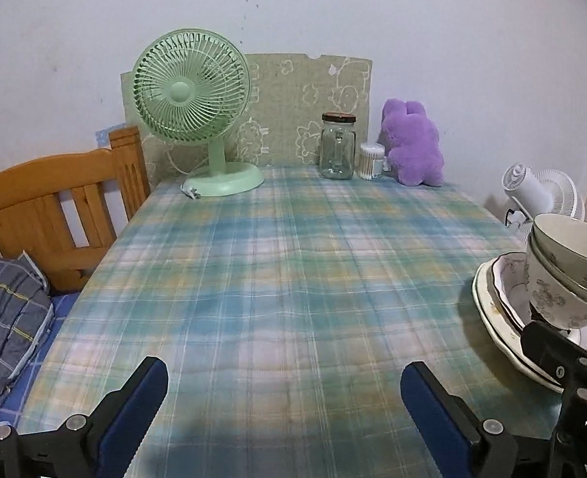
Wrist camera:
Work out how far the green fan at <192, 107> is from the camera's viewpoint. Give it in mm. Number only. 432
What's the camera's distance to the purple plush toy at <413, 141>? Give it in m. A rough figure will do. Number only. 0.61
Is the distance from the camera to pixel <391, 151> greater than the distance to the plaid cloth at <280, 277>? yes
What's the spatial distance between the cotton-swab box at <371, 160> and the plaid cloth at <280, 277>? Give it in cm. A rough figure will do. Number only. 40
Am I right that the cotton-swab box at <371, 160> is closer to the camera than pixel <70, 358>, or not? no
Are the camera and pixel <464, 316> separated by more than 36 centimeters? no
